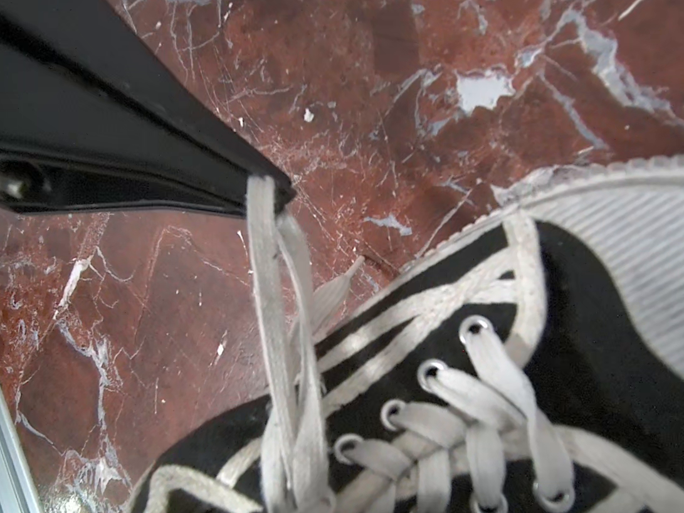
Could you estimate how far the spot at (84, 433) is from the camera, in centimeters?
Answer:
25.6 centimeters.
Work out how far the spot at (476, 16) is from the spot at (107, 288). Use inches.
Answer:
9.5 inches.
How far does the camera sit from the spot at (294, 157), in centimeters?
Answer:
20.4 centimeters.
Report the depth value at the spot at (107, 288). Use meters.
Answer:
0.263 meters.
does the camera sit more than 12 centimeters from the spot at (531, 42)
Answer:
Yes.
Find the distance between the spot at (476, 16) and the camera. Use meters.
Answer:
0.169 meters.
